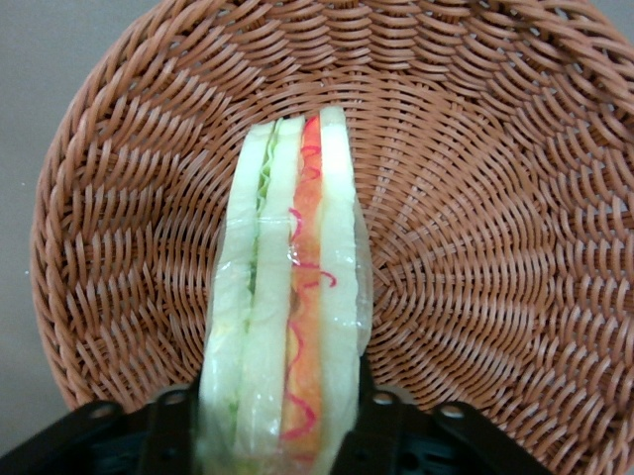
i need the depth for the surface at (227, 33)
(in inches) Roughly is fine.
The camera is separated from the surface at (227, 33) by 6 in.
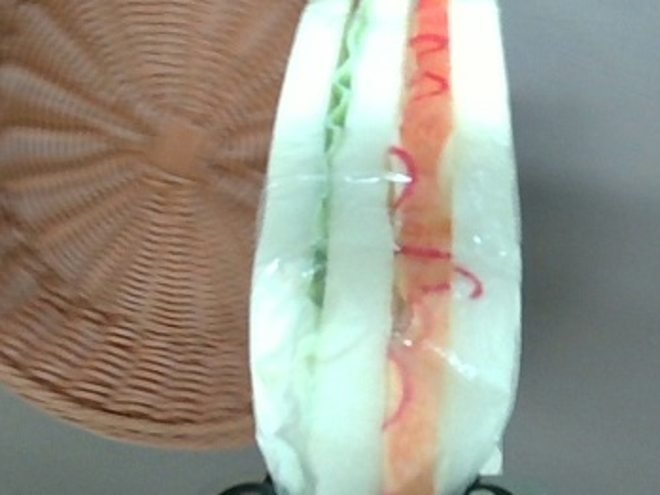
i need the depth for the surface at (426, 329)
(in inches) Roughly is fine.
The camera is separated from the surface at (426, 329) by 5 in.
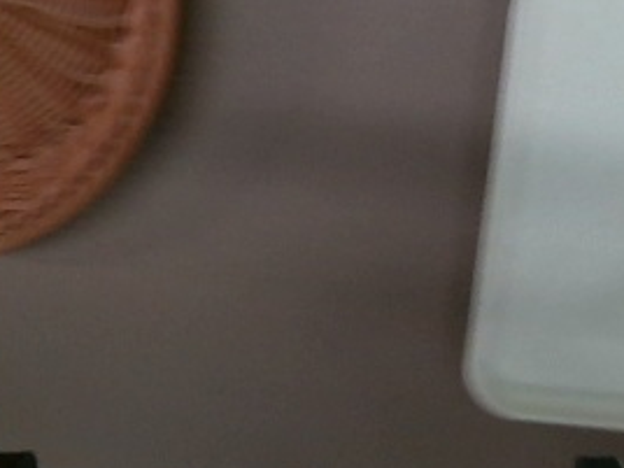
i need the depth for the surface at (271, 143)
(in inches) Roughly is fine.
The camera is separated from the surface at (271, 143) by 20 in.
